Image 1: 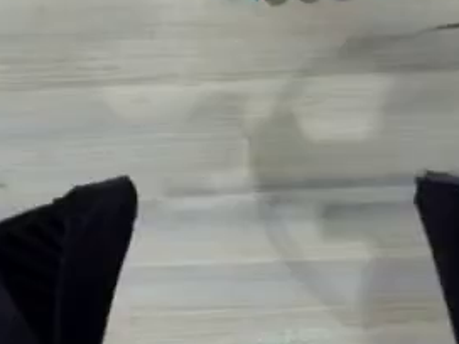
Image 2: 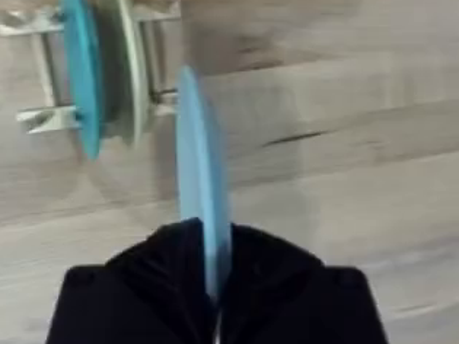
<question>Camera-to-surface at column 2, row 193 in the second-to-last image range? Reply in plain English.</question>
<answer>From where the picture was taken, the surface at column 2, row 193 in the second-to-last image is about 20.0 inches away.</answer>
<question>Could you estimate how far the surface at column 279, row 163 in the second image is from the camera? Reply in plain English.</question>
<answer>In camera coordinates, the surface at column 279, row 163 in the second image has a depth of 17.2 inches.</answer>
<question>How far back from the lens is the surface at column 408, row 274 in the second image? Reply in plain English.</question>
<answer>The surface at column 408, row 274 in the second image appears at a camera distance of 18.9 inches.</answer>
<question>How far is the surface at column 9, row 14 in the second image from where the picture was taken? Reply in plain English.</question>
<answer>The camera is separated from the surface at column 9, row 14 in the second image by 14.4 inches.</answer>
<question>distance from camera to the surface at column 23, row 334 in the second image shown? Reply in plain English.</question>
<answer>The image puts the surface at column 23, row 334 in the second image shown at a depth of 16.4 inches.</answer>
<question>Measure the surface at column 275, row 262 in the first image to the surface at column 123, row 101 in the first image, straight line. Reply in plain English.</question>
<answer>The distance from the surface at column 275, row 262 in the first image to the surface at column 123, row 101 in the first image is 6.9 inches.</answer>
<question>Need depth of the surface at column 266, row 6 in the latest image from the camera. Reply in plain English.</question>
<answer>The distance from the camera to the surface at column 266, row 6 in the latest image is 16.2 inches.</answer>
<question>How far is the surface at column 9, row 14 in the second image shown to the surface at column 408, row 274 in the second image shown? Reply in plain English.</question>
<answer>In the real scene, the surface at column 9, row 14 in the second image shown and the surface at column 408, row 274 in the second image shown are separated by 15.3 inches, point to point.</answer>
